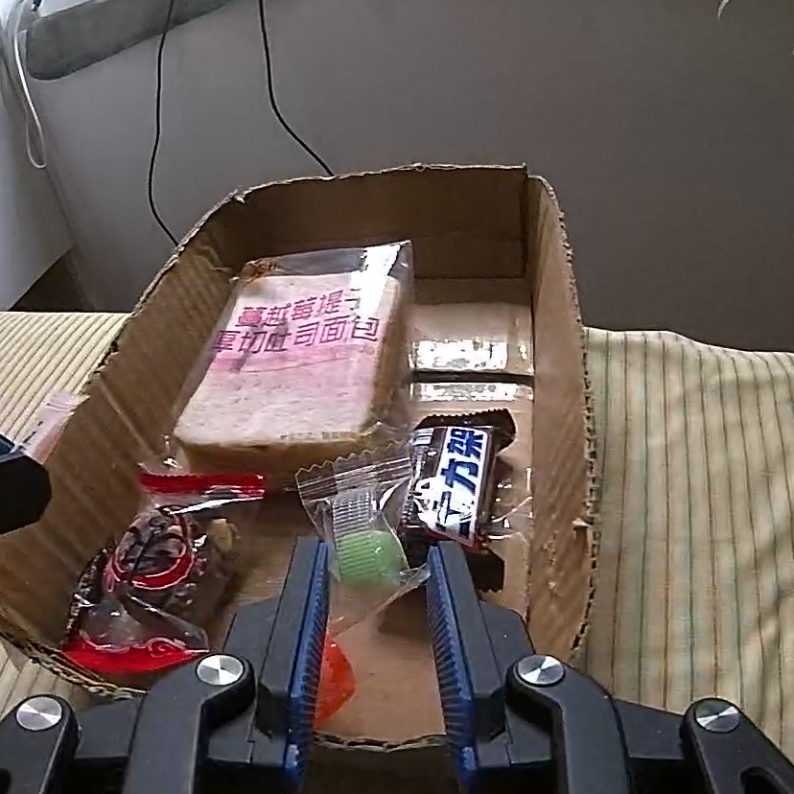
| the box @ (487, 228) observed depth (millimetres) | 297 |
| width (the bagged bread slice) (millimetres) | 88 |
| lens-to-bagged bread slice distance (millimetres) | 229 |
| Distance (the box @ (487, 228), the bagged bread slice @ (300, 380)) (millimetres) | 139 |
